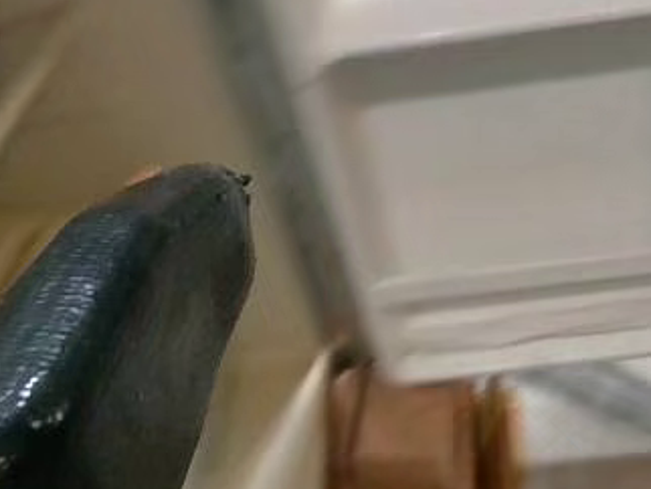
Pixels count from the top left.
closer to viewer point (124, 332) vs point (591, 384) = point (124, 332)
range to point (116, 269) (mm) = 73
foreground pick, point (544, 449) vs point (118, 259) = point (118, 259)
